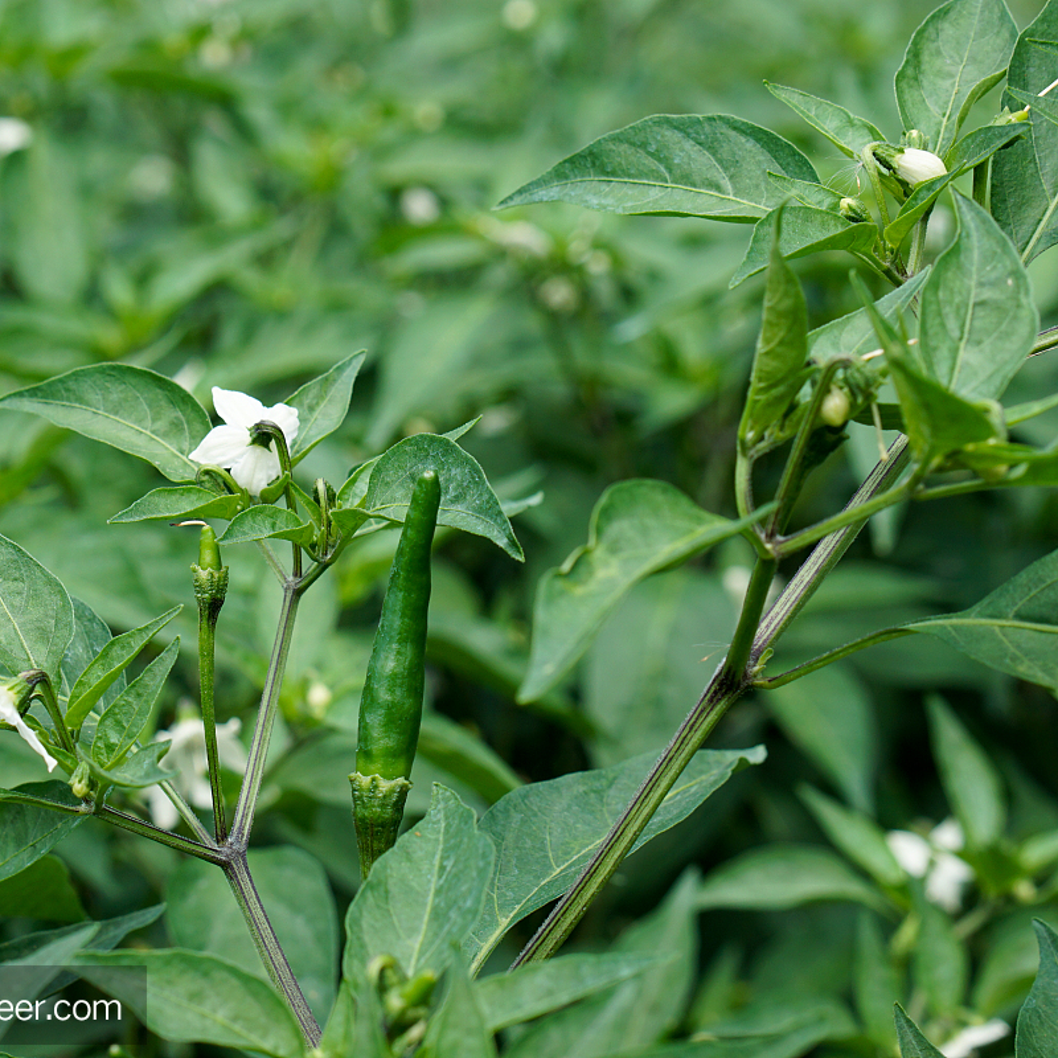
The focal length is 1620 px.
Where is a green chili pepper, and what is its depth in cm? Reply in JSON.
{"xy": [396, 684], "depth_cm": 25.4}
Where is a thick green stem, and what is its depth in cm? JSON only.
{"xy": [266, 718], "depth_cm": 25.8}
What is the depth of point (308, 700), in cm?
36.8
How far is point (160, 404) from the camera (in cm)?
27.2
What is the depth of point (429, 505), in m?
0.240
